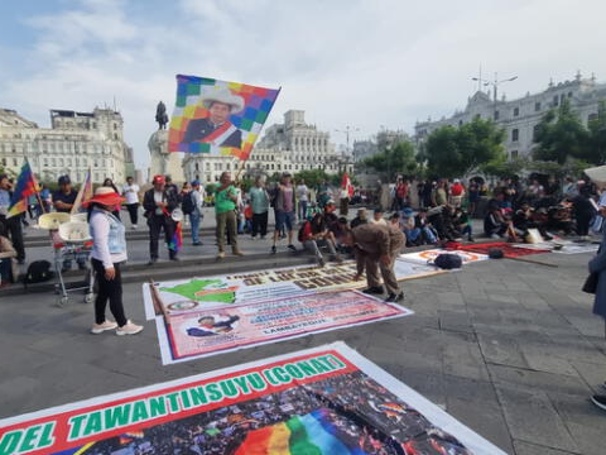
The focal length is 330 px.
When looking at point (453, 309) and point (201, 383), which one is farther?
point (453, 309)

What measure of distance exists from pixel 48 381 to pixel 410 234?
824cm

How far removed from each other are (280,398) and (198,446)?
2.28ft

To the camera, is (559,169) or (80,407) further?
(559,169)

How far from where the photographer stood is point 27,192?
507 cm

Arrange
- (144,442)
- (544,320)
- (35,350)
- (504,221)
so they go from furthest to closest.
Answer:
(504,221), (544,320), (35,350), (144,442)

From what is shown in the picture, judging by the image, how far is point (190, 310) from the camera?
4.48 meters

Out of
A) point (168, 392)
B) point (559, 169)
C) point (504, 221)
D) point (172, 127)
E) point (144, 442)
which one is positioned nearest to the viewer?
point (144, 442)

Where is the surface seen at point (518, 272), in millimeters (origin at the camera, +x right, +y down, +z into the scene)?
(4075, 859, 6724)

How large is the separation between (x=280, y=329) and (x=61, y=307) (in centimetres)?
335

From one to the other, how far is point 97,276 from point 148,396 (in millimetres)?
1636

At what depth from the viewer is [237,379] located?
274cm

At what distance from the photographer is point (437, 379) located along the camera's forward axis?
2882 millimetres

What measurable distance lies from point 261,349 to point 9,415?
6.72 feet

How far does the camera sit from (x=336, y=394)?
256 centimetres

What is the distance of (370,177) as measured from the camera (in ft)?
203

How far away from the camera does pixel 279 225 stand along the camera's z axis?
26.9ft

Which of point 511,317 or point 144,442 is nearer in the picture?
point 144,442

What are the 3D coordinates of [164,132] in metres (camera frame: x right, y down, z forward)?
(-10.83, -7.41, 24.93)

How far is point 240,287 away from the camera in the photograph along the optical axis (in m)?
5.55

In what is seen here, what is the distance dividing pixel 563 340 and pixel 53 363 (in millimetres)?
5186

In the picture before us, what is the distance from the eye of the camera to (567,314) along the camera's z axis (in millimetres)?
4504

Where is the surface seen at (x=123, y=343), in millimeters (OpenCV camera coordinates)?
(-1983, 1269, 3476)
